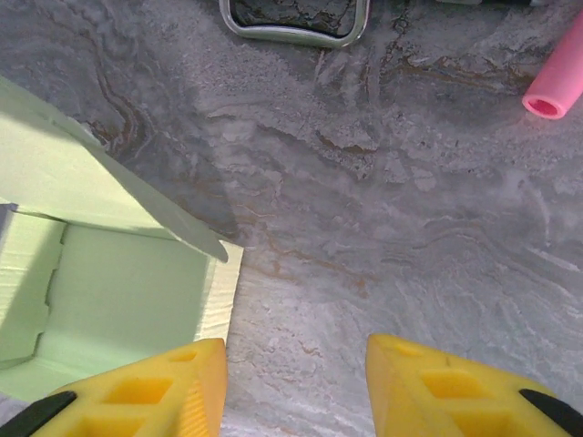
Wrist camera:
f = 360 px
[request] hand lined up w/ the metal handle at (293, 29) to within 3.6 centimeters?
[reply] No
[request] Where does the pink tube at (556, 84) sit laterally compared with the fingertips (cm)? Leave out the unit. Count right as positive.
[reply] 13.3
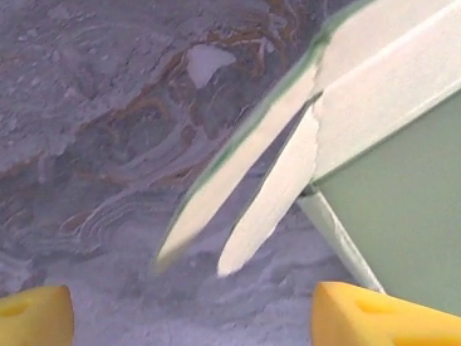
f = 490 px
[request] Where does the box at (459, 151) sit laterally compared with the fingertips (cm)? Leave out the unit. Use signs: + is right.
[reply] 11.4
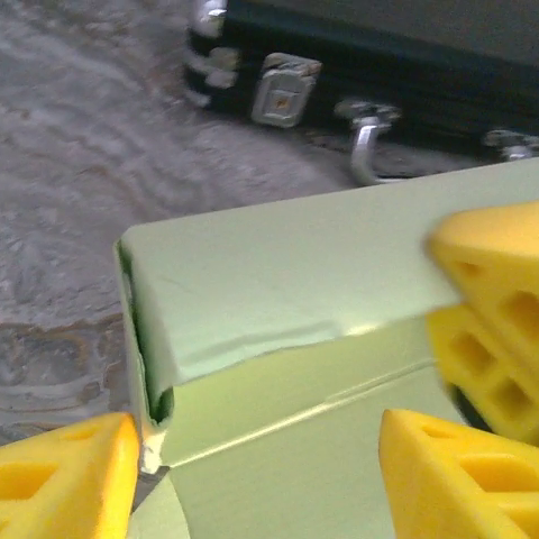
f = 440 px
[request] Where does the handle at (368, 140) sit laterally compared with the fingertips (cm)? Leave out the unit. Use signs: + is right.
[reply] 6.1
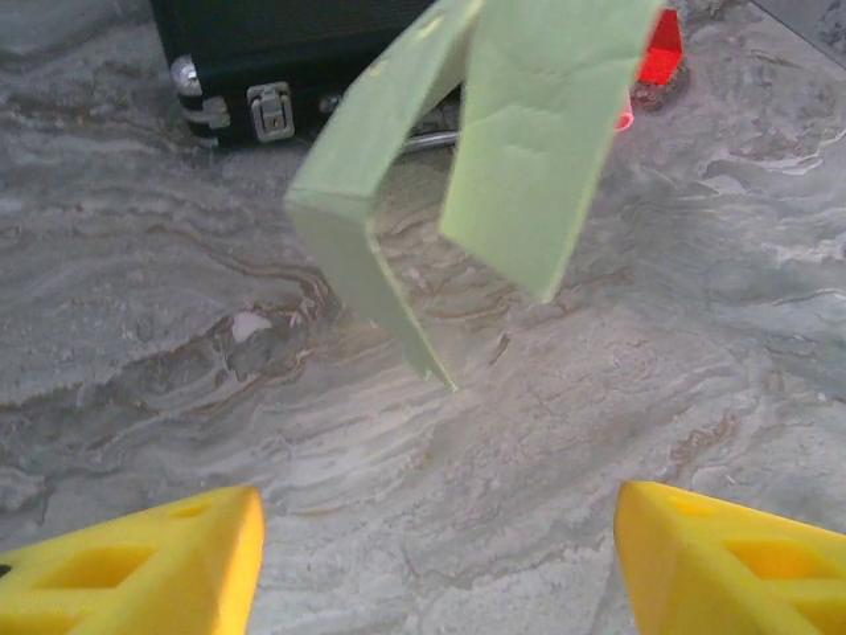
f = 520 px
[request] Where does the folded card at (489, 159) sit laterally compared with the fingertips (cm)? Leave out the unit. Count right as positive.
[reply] 0.9
